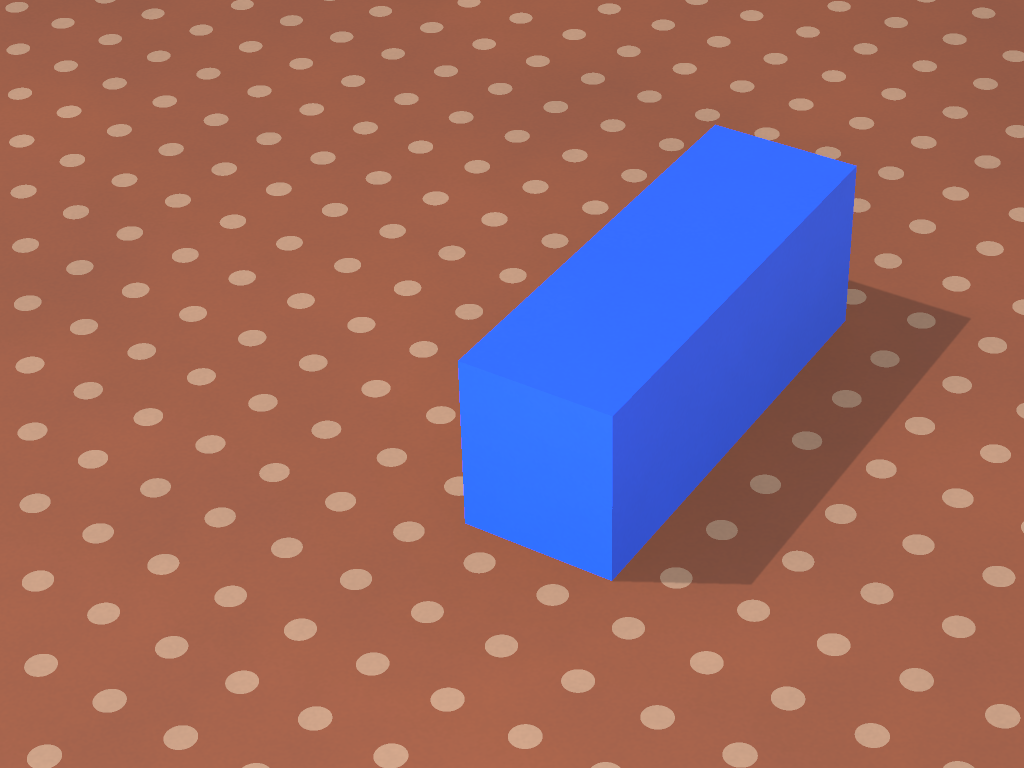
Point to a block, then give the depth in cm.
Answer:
[654, 349], 41.4 cm

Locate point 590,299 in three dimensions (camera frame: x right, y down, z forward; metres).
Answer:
(0.014, -0.015, 0.427)

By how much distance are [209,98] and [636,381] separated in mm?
189

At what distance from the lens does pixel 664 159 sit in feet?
1.750

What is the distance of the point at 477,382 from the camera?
413 millimetres

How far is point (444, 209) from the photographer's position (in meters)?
0.519

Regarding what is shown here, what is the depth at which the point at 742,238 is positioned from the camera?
0.442 metres

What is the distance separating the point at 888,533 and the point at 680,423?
42 millimetres

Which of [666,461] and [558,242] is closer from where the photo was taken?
[666,461]

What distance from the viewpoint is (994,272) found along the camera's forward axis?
495mm

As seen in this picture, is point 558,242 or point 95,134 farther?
point 95,134

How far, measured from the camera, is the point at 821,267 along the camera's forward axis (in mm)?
462

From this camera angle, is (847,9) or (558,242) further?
(847,9)

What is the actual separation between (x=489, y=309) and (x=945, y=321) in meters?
0.091

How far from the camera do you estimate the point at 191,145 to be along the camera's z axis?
54.3 centimetres

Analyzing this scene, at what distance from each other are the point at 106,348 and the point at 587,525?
0.117 meters

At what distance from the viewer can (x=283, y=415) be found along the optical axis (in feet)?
1.514

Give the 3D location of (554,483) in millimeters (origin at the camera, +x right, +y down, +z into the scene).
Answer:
(7, 17, 416)
